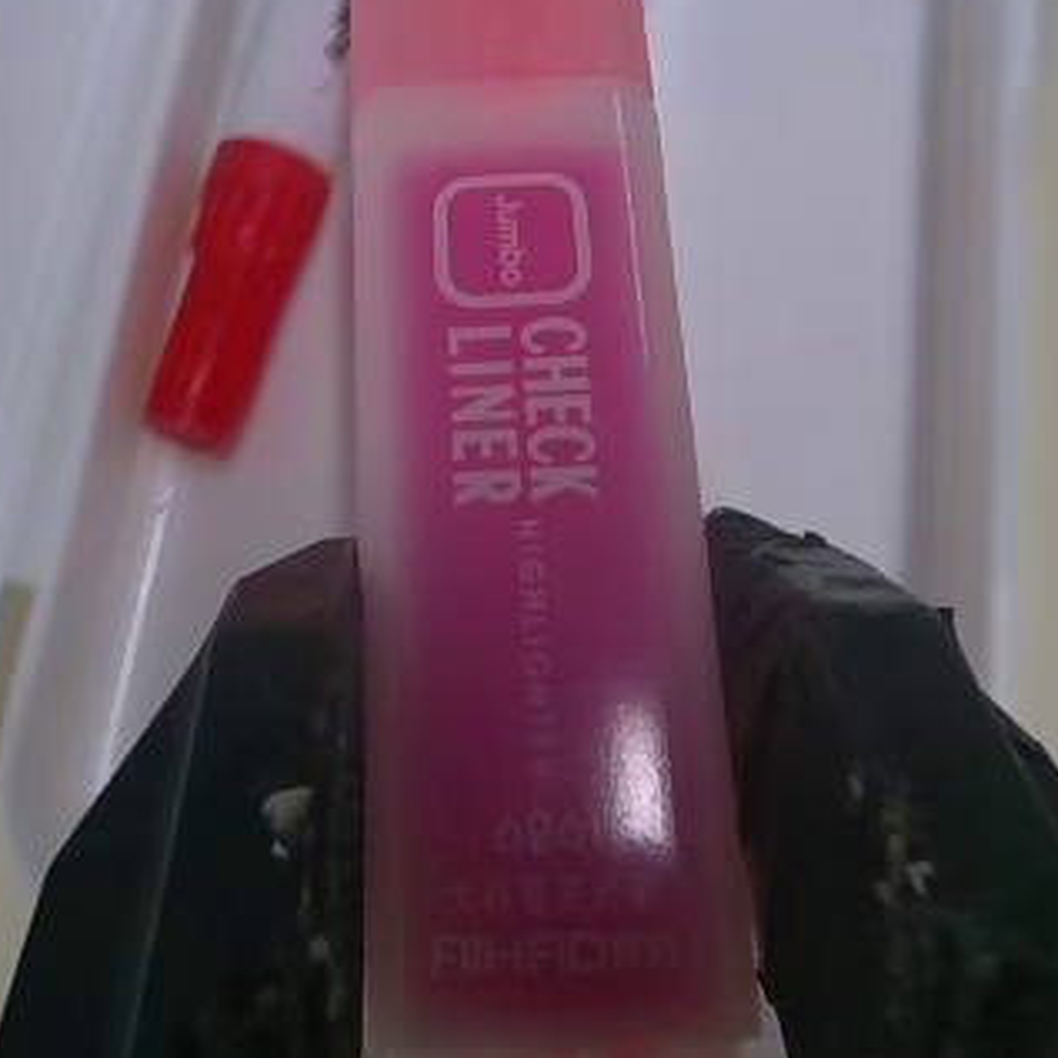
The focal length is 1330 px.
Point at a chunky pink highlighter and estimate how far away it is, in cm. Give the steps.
Pixel: (535, 432)
Edges: (354, 463), (691, 454)
Apparent span = √((691 - 354)² + (463 - 454)²) = 337 px
Actual span ≈ 2.3 cm
Distance = focal length × actual span / apparent span = 1330 × 2.3 / 337 = 9.1 cm
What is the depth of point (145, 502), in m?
0.134
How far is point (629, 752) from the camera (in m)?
0.081
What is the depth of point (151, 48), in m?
0.143
